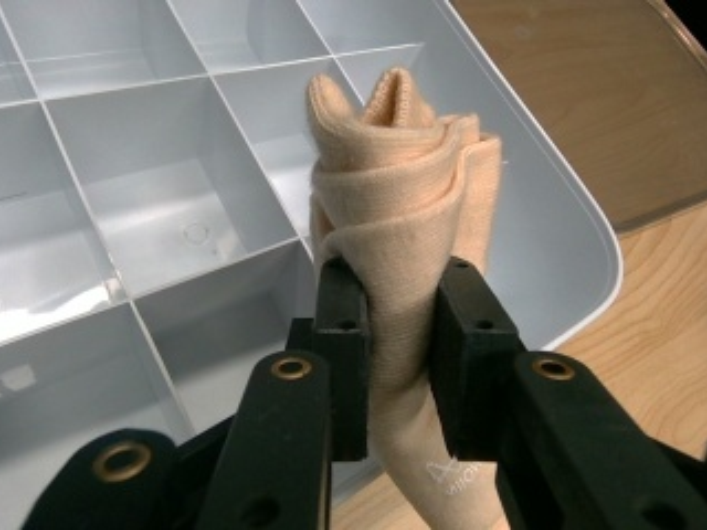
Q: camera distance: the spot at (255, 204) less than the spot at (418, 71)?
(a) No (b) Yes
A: (b) Yes
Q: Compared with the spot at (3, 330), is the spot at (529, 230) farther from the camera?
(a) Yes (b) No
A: (a) Yes
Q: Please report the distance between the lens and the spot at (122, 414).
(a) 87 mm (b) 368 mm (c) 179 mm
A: (c) 179 mm
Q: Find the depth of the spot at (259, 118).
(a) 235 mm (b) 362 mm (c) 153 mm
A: (a) 235 mm
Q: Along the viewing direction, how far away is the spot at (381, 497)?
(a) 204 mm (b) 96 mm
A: (a) 204 mm
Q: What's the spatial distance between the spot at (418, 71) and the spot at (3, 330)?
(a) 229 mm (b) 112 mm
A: (a) 229 mm
